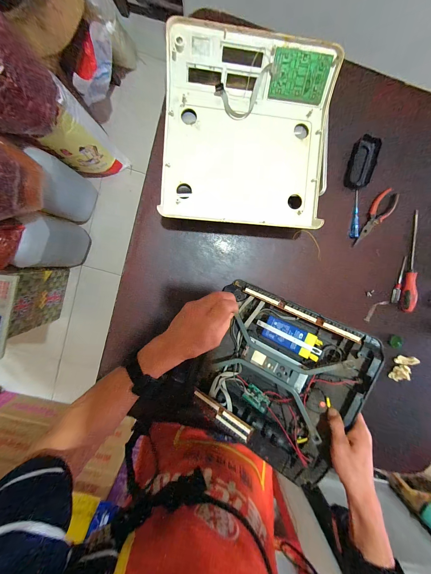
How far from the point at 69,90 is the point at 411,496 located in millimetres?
2418

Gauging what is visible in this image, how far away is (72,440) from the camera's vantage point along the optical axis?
294 mm

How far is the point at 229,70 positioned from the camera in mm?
431

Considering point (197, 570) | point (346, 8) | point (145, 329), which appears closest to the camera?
point (197, 570)

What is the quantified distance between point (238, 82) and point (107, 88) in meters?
1.189

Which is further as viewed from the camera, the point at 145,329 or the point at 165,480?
the point at 145,329

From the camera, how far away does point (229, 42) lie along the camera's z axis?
408 millimetres

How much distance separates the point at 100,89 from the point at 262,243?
136.1 cm

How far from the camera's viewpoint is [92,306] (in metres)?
1.336

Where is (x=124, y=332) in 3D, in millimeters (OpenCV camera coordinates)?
(-227, 114, 536)

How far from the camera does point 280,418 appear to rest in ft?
1.516

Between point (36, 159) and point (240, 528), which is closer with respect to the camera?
point (240, 528)

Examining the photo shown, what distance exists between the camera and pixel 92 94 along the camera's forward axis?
3.682 feet

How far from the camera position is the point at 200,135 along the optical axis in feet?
1.476

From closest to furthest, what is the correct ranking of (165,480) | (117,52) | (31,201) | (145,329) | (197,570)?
(197,570) < (165,480) < (145,329) < (31,201) < (117,52)

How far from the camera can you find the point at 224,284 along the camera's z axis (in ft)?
1.754

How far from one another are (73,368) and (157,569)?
136.1 centimetres

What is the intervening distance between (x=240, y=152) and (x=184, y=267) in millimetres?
289

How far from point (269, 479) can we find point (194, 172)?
2.354ft

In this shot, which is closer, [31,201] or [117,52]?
[31,201]

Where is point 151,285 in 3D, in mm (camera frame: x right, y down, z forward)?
(-160, -3, 534)

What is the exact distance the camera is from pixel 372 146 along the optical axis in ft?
1.638

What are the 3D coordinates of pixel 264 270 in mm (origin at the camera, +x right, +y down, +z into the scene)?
(122, -40, 537)
